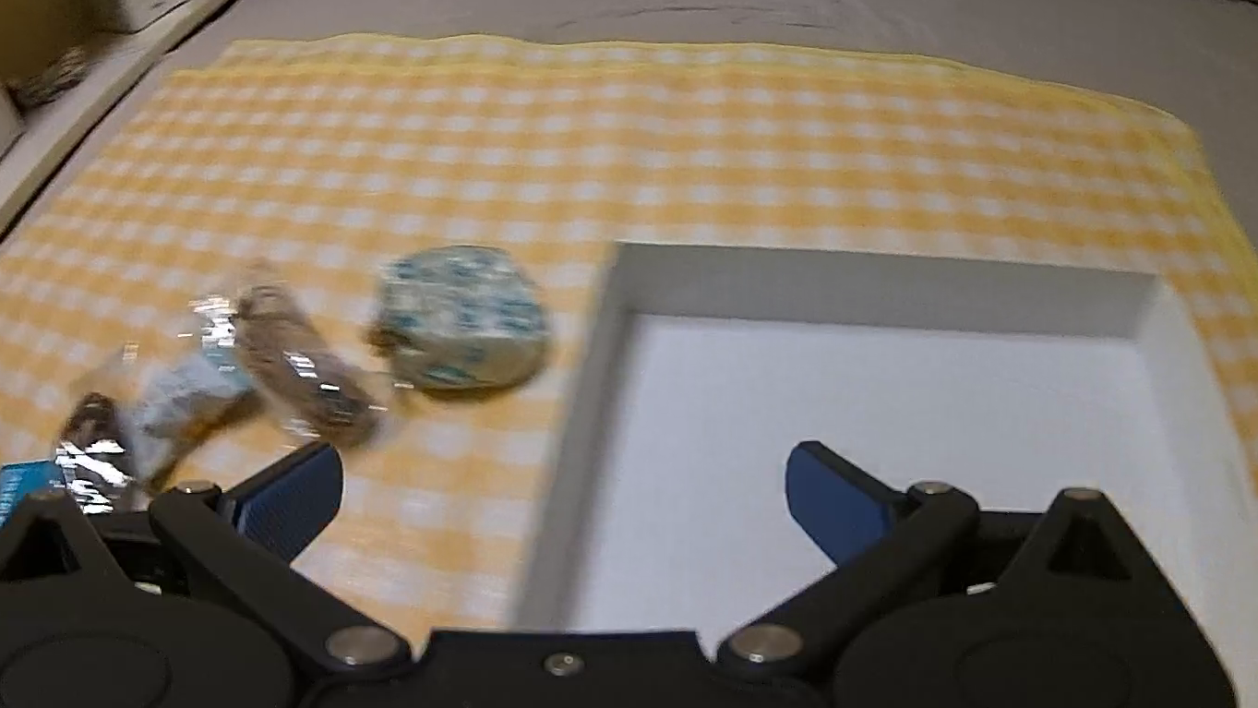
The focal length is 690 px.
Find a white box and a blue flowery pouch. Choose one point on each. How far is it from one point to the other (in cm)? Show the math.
White box: at (878, 283), depth: about 32.9 cm
Blue flowery pouch: at (461, 319), depth: about 34.5 cm
Gap across the image: about 21.4 cm
Depth gap = 34.5 - 32.9 = 1.6 cm
Total distance = sqrt(gap across the image^2 + depth gap^2) = sqrt(21.4^2 + 1.6^2) = 21.5 cm
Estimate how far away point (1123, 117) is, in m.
0.448
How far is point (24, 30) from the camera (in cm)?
65.7
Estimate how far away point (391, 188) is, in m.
0.490
